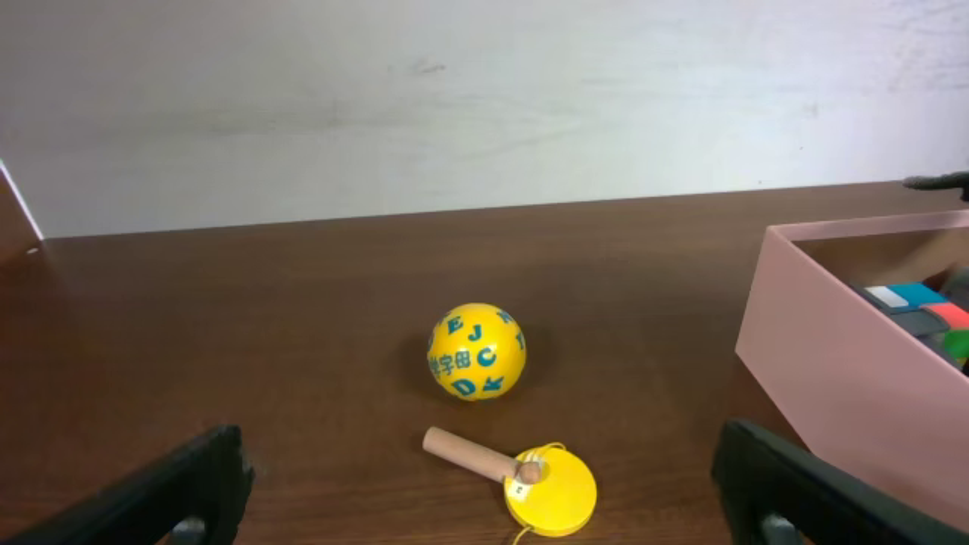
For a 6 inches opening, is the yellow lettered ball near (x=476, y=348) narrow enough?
yes
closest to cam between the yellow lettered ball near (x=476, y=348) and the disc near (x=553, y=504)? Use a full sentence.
Looking at the yellow lettered ball near (x=476, y=348) and the disc near (x=553, y=504), what sits nearer the lens is the disc.
